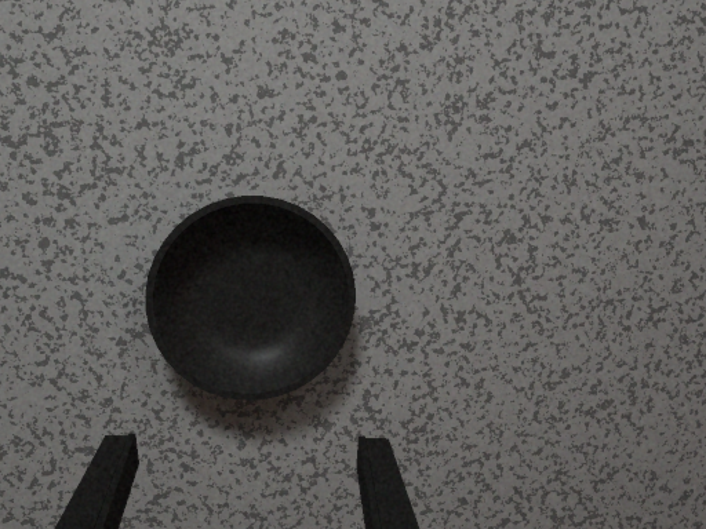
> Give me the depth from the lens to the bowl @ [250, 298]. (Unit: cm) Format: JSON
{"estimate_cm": 24.6}
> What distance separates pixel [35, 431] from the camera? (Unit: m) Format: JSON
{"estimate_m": 0.241}
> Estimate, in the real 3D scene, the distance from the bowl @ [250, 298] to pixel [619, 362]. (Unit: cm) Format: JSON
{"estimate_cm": 18.1}
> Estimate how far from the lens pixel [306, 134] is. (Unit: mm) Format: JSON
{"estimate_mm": 243}
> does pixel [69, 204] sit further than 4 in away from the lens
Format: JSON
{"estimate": true}
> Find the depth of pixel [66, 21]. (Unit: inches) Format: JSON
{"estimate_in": 8.4}
